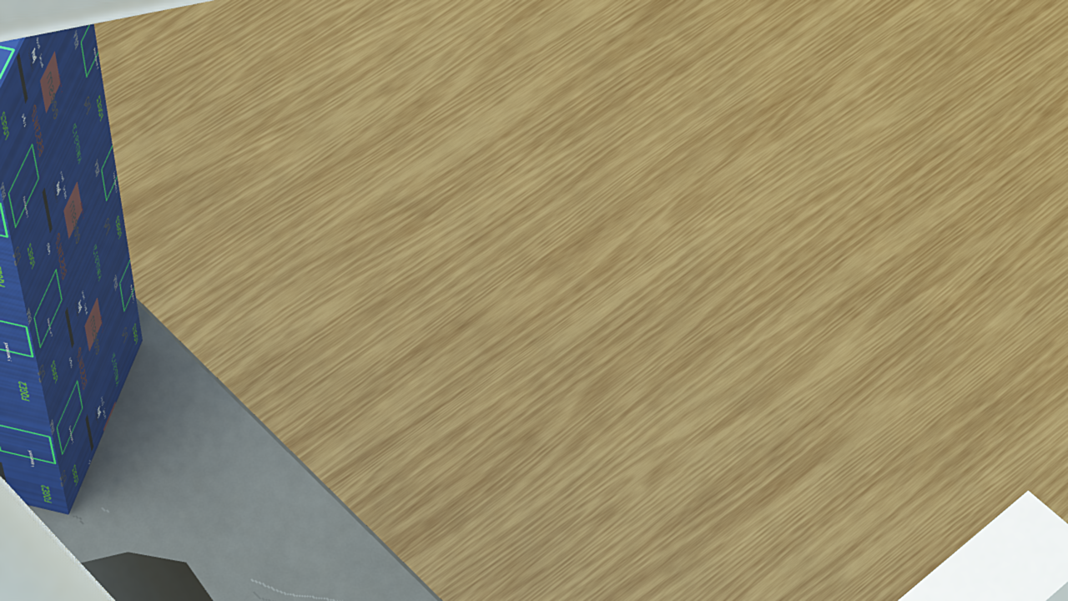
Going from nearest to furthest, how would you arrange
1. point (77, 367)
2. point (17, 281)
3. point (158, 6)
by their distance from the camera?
point (158, 6)
point (17, 281)
point (77, 367)

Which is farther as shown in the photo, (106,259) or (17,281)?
(106,259)

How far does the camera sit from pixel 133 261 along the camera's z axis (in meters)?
2.038

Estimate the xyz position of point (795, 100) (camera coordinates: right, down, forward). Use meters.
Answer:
(0.208, -0.159, 2.151)

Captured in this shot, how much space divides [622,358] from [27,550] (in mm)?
1529

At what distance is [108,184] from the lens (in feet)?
2.703

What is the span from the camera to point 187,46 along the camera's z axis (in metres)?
2.168

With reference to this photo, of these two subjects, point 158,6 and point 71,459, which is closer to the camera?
point 158,6

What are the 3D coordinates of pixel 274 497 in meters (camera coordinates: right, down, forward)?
(-0.083, 0.063, 0.867)

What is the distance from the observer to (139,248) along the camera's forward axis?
2046mm

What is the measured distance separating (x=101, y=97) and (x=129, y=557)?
0.697 feet

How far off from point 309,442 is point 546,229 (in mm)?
260

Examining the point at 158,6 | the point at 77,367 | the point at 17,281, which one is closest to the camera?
the point at 158,6

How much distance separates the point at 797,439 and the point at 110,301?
115.5 centimetres

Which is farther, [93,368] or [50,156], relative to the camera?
[93,368]

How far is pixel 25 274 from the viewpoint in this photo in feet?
2.508

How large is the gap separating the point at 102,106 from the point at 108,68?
1.373 m

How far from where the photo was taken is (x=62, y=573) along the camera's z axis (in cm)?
49.3

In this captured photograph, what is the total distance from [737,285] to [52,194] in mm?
1300

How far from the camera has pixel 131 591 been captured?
0.618 metres

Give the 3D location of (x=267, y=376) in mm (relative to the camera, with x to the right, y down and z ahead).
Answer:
(-195, 55, 1979)

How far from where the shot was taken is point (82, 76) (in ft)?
2.545

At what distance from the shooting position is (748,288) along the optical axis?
2.039 m
